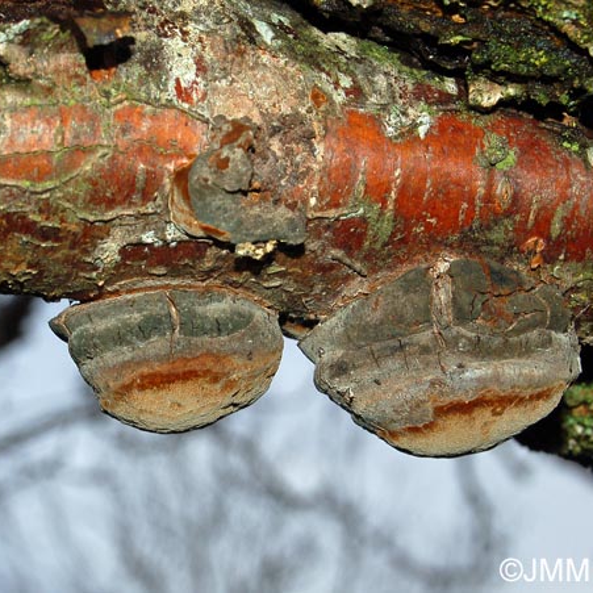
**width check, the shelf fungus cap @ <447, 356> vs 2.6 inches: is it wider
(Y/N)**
N

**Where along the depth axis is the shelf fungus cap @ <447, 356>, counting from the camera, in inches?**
12.4

